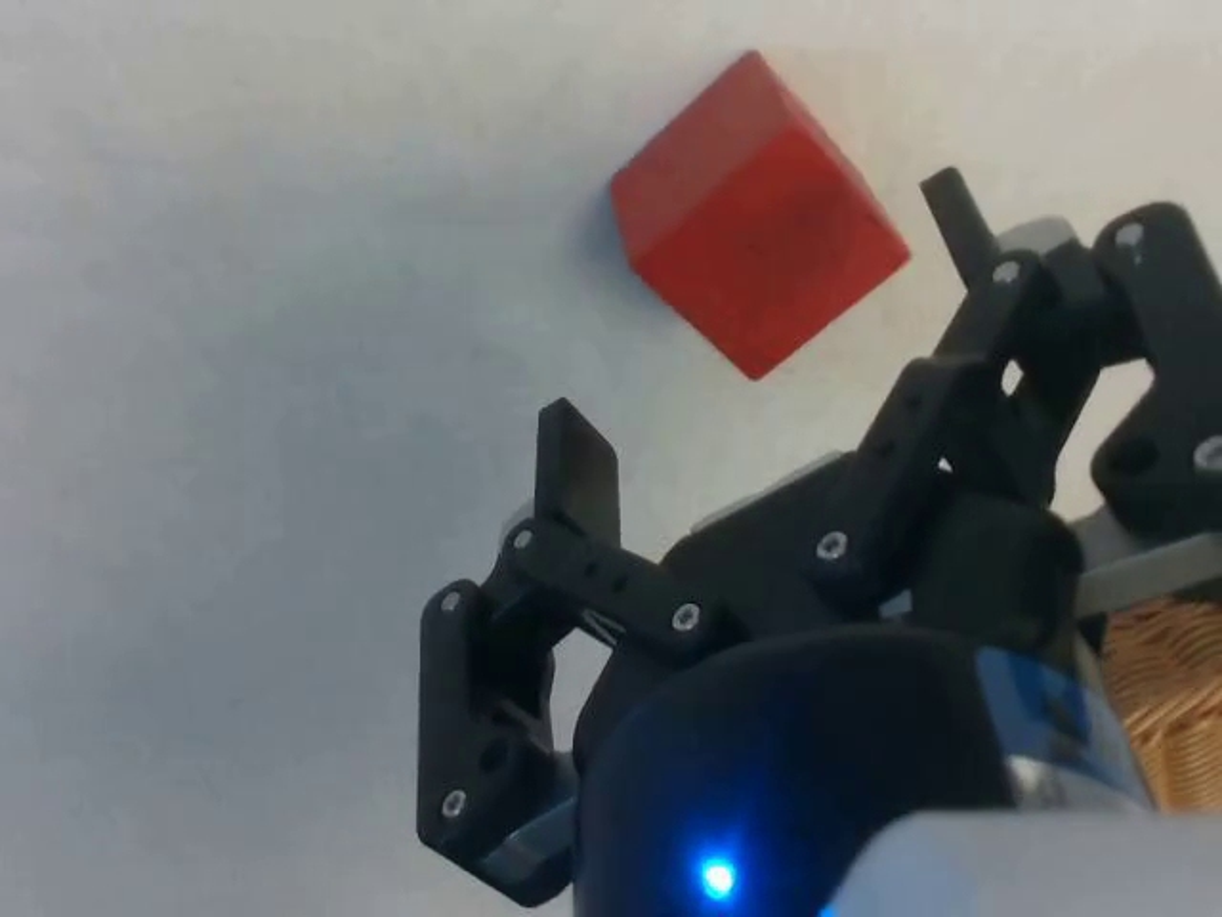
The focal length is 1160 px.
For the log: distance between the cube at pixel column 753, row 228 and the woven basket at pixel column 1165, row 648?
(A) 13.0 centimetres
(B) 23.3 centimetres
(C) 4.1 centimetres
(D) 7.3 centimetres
(B) 23.3 centimetres
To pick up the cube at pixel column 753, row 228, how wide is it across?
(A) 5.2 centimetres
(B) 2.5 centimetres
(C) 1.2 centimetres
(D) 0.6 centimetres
(A) 5.2 centimetres
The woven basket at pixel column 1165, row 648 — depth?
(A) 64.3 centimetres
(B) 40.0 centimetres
(B) 40.0 centimetres
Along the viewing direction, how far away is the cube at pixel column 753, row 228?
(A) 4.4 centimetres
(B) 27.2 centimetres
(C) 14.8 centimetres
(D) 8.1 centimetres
(B) 27.2 centimetres
